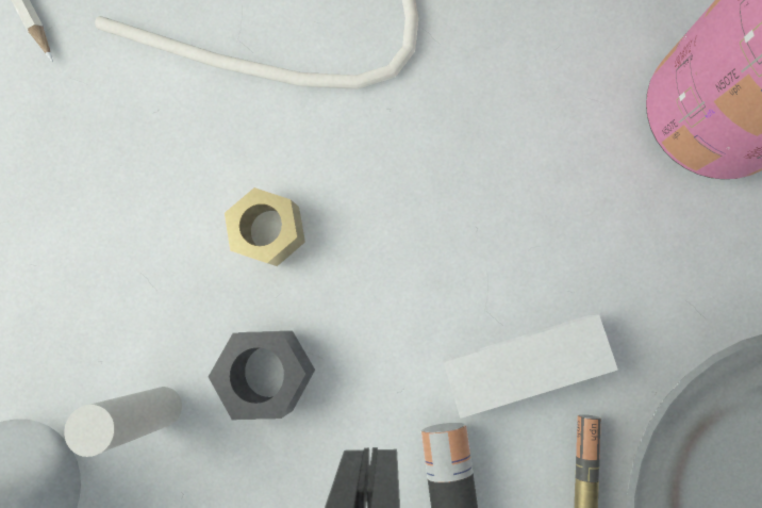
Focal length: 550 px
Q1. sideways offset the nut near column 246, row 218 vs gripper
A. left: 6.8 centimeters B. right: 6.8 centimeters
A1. A

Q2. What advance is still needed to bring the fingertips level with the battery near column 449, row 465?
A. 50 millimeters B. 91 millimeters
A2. B

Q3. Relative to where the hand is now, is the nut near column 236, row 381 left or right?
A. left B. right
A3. A

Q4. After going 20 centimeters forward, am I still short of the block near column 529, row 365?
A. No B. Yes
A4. A

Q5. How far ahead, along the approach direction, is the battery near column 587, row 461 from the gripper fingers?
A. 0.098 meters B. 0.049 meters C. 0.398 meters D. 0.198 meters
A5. A

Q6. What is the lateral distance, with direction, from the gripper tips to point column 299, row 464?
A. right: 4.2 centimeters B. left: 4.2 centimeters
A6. B

